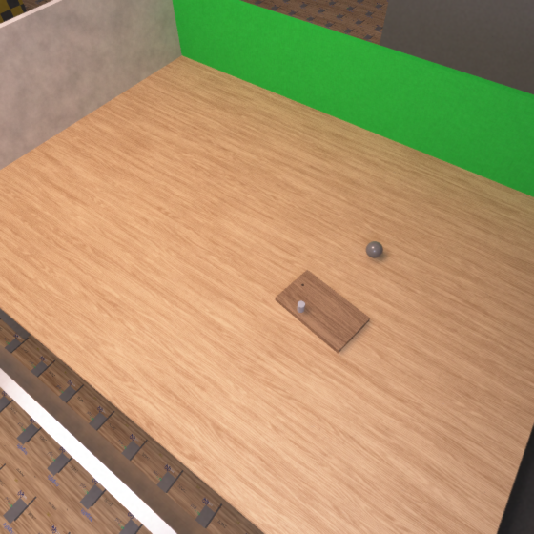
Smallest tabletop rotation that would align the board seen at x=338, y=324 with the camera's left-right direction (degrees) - 45°
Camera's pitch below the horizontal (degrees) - 55°
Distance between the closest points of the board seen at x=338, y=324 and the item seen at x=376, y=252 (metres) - 0.138 m
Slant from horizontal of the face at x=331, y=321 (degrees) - 0°
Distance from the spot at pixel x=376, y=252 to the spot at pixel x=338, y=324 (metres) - 0.219 m
